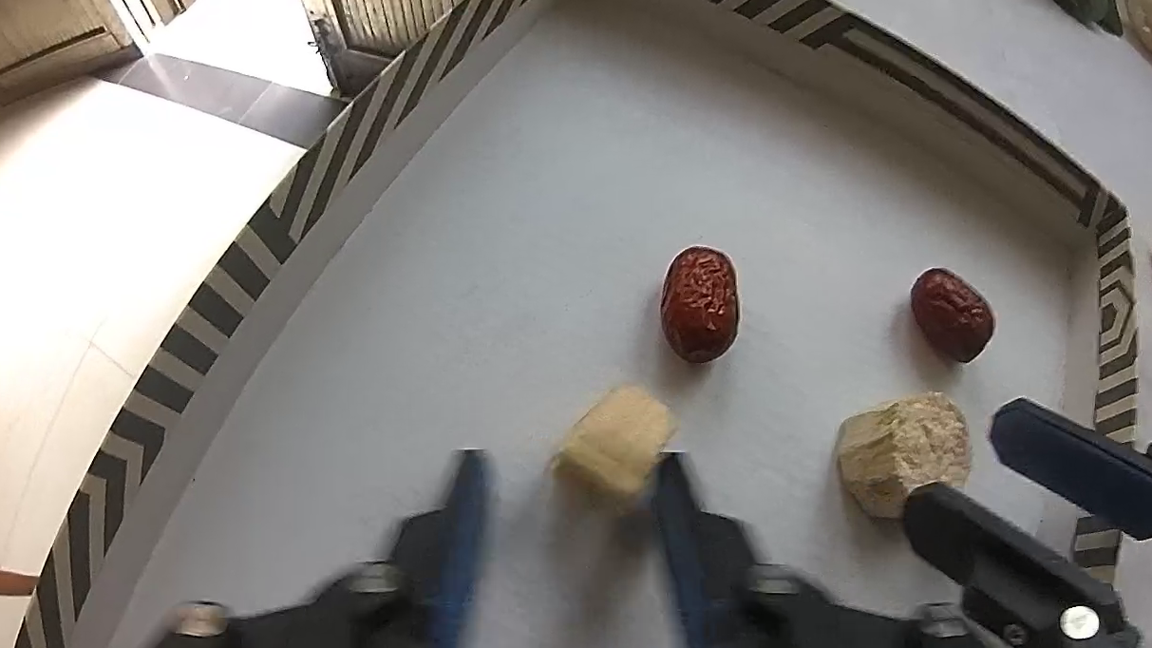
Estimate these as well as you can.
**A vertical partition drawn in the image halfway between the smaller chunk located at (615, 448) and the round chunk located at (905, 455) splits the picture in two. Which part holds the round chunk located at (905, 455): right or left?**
right

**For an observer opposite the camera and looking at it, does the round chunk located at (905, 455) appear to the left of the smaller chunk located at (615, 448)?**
yes

